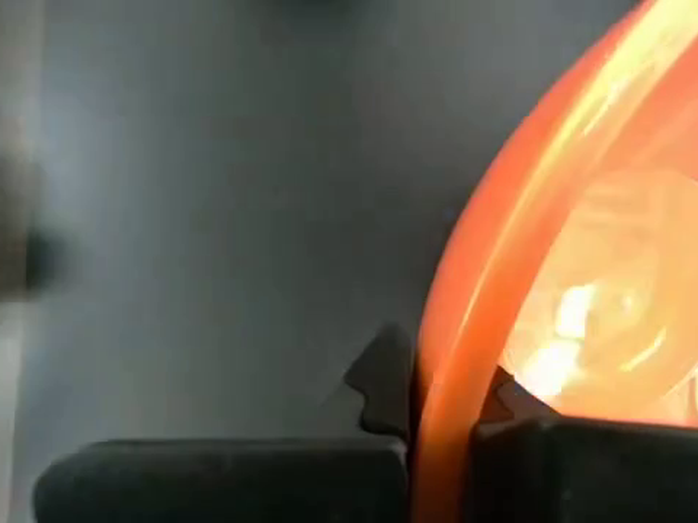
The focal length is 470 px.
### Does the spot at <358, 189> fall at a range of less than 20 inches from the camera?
Yes.

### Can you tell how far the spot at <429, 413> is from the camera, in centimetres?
~6.6 centimetres.

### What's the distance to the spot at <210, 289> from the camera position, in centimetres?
~21.3 centimetres.

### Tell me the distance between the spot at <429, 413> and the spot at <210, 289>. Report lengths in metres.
~0.165 metres.

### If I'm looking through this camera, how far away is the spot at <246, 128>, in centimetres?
~21.6 centimetres.

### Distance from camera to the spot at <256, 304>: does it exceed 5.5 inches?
Yes.

